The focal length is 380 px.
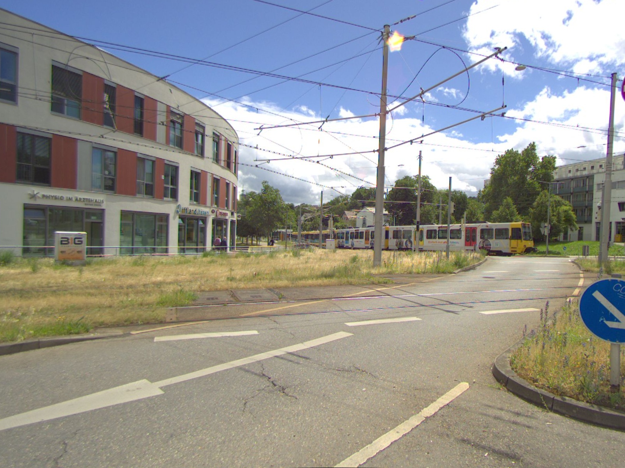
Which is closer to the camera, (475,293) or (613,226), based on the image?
(475,293)

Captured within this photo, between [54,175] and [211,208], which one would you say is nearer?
[54,175]

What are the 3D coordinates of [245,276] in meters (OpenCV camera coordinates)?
(-2.19, 1.34, 12.81)

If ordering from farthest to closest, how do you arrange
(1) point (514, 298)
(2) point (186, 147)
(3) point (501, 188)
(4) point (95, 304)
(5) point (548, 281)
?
(3) point (501, 188) > (2) point (186, 147) > (5) point (548, 281) > (1) point (514, 298) > (4) point (95, 304)

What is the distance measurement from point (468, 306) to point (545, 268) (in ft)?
40.3

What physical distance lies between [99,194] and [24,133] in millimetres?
4810

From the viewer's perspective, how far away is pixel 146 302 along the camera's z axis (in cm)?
837

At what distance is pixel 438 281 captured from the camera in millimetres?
12137

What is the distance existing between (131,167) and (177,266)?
14.5m

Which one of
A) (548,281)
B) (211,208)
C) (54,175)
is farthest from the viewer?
(211,208)

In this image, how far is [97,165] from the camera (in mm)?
25009

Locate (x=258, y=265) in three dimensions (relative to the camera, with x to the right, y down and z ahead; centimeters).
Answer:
(-220, 126, 1607)

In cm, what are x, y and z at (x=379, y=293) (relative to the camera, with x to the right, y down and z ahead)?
(177, 148, 989)

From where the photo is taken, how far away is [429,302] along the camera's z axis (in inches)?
334

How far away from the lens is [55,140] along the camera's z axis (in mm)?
23065

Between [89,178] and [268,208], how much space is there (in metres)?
21.9

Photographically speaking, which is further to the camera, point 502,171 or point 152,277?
point 502,171

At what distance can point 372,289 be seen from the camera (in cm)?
1026

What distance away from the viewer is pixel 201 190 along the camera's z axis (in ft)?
114

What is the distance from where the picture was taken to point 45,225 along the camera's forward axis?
2293 centimetres

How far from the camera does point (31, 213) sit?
22.4 m

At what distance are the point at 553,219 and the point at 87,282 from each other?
196 ft

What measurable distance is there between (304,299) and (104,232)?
21.6 metres
